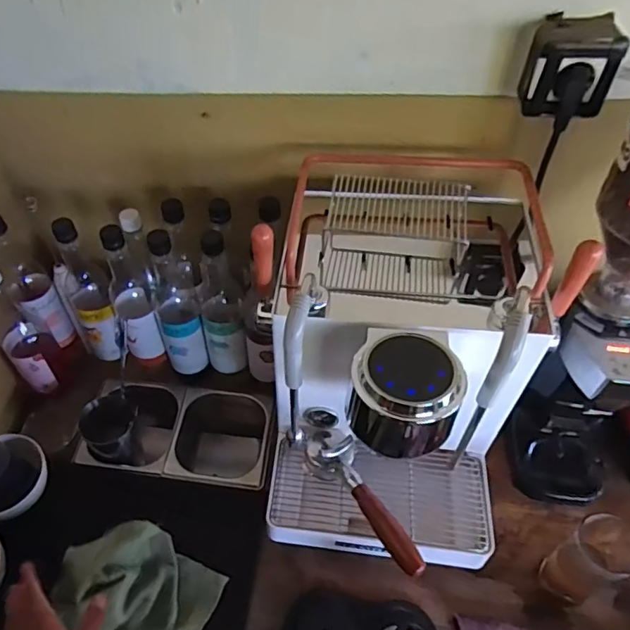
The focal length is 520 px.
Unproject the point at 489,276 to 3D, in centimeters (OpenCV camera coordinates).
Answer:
(24.9, -5.1, 80.2)

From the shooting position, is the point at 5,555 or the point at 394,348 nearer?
the point at 394,348

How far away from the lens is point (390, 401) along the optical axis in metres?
0.514

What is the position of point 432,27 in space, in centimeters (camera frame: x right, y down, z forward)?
(12.4, -31.2, 62.7)

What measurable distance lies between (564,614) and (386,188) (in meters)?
0.576

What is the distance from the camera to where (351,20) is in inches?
24.65

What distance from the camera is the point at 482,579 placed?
2.241 feet

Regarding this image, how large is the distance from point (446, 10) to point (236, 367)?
0.538 m

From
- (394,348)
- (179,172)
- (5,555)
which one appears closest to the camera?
(394,348)

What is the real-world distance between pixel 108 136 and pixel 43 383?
394 mm

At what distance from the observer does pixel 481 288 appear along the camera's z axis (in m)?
0.808

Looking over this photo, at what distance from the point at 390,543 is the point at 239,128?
55.3cm

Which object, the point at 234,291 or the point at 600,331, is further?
the point at 234,291

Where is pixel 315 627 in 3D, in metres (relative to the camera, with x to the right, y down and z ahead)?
(0.000, 0.395, 0.624)

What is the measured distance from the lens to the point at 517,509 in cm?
76.5

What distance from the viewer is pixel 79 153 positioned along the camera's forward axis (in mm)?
741

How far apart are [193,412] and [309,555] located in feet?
0.970

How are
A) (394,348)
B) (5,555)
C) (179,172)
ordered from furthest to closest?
(179,172) → (5,555) → (394,348)

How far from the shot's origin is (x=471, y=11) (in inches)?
24.05

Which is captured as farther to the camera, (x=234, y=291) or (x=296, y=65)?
(x=234, y=291)

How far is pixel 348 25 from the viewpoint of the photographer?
24.78 inches

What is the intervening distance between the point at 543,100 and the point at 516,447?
468 mm

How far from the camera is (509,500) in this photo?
77.5 centimetres
